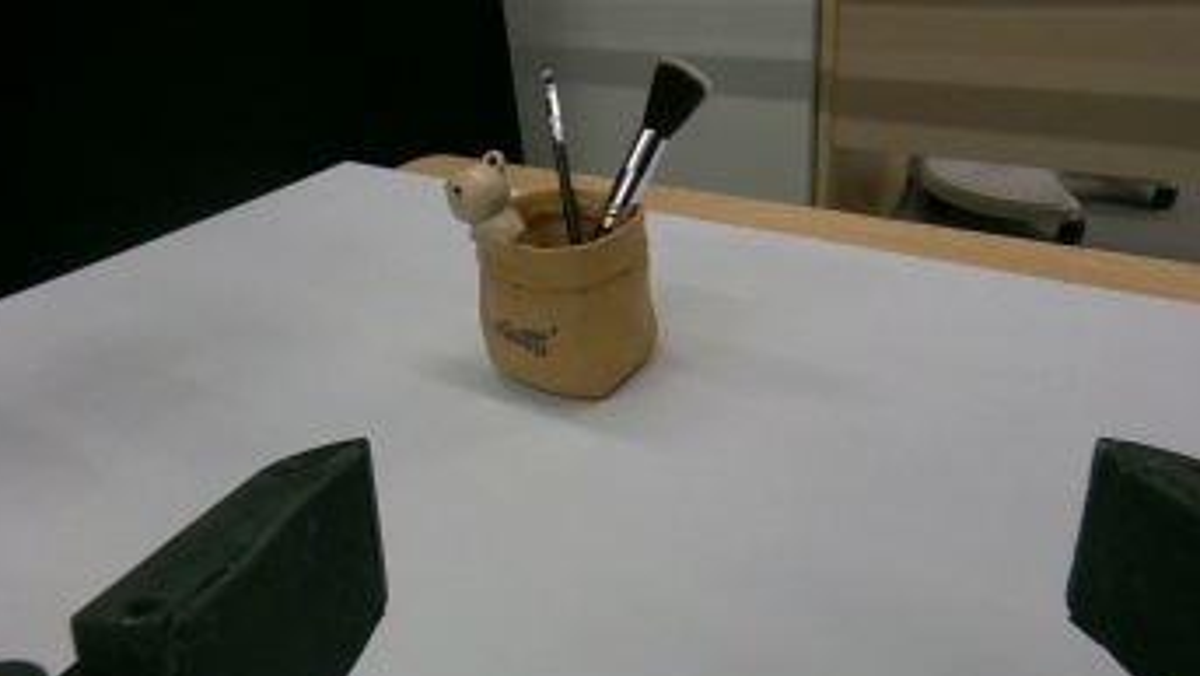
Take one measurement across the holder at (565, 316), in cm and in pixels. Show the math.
Real size: about 7.6 cm
Edges: (479, 298), (647, 290)
Size in pixels = sqrt((647 - 479)^2 + (298 - 290)^2) = 168 px
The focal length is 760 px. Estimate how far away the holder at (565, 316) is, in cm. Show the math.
Distance from the camera = focal length * real size / size in pixels = 760 * 7.6 / 168 = 34.4 cm
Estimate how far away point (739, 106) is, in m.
1.55
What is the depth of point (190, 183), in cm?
115.6
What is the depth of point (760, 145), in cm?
157.2
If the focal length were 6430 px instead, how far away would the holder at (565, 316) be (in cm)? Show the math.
Distance from the camera = focal length * real size / size in pixels = 6430 * 7.6 / 168 = 290.9 cm
